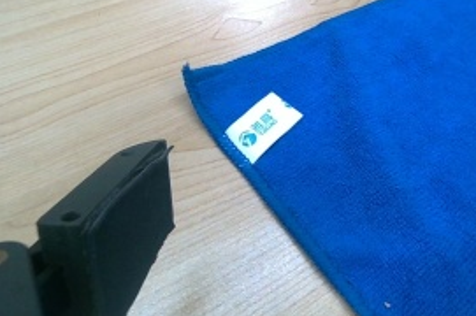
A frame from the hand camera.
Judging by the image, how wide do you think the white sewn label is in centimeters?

about 2.0 cm

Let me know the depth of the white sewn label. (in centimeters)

about 18.4 cm

